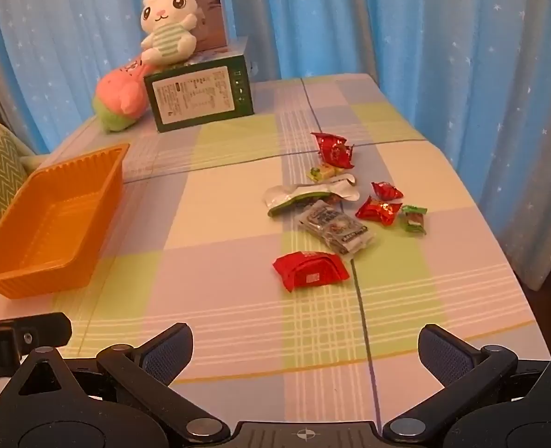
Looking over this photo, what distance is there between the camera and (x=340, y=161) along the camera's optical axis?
1.569 feet

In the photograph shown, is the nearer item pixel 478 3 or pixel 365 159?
pixel 365 159

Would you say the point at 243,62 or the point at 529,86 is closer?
the point at 243,62

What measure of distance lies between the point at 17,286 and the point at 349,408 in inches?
16.20

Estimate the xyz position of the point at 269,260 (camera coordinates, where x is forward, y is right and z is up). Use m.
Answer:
(0.374, -0.007, -0.039)

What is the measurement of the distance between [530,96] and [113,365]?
1.091 meters

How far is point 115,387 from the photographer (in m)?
0.071

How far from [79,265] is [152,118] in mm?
501

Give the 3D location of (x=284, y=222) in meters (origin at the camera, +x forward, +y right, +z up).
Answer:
(0.416, 0.010, 0.002)

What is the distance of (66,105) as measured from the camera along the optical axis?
1.209m

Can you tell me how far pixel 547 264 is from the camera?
0.976 m

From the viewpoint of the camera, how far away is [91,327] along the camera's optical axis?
33.5cm

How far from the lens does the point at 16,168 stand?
1.147 m

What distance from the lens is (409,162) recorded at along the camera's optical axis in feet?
1.564

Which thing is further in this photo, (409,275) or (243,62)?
(243,62)

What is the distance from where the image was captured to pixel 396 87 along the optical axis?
34.87 inches

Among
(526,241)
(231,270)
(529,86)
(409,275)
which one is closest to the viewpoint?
(409,275)

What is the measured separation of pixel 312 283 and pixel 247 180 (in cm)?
21.7

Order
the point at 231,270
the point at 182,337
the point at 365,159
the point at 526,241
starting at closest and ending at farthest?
the point at 182,337, the point at 231,270, the point at 365,159, the point at 526,241

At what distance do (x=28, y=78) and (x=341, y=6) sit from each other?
128.6cm

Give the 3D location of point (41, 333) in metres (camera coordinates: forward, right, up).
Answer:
(0.149, -0.127, -0.056)

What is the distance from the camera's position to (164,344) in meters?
0.099

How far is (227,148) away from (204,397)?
1.371 feet
